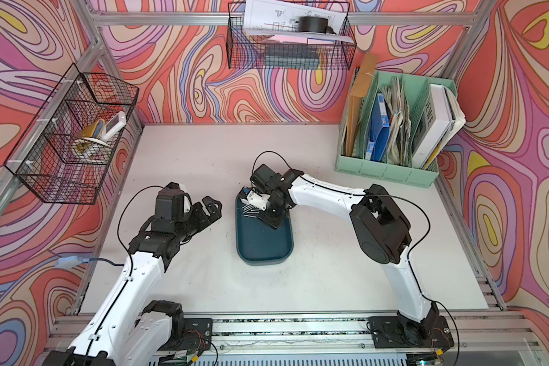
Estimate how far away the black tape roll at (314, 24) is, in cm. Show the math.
Real size ≈ 9.6 cm
Edges: (297, 22), (331, 26)
Size in pixels = √((331 - 297)² + (26 - 22)²) = 34 px
Focal length ≈ 290 px
Distance = focal length · real size / size in pixels = 290 · 9.6 / 34 = 81.9 cm
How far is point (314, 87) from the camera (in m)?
1.145
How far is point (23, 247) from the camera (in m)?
0.678
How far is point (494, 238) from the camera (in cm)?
86.5
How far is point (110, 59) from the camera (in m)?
1.002
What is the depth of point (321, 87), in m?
1.146
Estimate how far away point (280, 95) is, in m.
1.170
